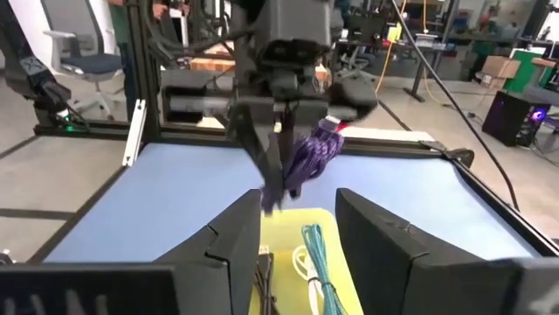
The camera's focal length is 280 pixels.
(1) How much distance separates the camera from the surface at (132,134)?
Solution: 0.59 meters
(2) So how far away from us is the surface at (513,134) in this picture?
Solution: 2.64 meters
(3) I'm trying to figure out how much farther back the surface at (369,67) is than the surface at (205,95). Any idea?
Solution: 3.52 meters
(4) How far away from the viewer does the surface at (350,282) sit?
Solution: 0.35 meters
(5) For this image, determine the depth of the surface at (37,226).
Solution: 1.48 meters
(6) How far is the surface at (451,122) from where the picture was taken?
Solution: 3.05 meters
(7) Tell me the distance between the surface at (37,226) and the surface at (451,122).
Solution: 3.58 meters
